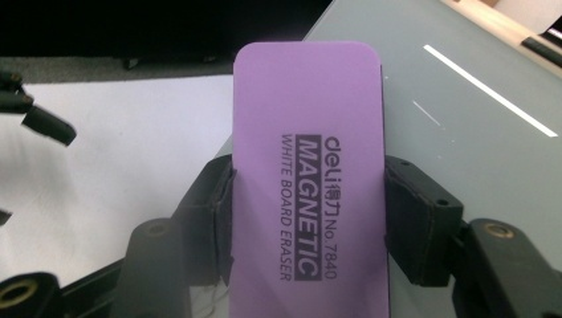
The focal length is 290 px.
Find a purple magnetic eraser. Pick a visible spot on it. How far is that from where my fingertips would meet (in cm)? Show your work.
Where the fingertips would meet: at (303, 180), depth ≈ 11.2 cm
Purple magnetic eraser: at (310, 269), depth ≈ 8.8 cm
Ahead = object depth − fingertip depth = 8.8 − 11.2 = -2.4 cm
Right of the fingertips ≈ 0.0 cm
Down from the fingertips ≈ 2.5 cm
Total distance = √(ahead² + right² + down²) = √((-2.4)² + 0.0² + 2.5²) = 3.5 cm
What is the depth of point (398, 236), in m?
0.08
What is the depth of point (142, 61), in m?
1.47
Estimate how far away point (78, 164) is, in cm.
31.1
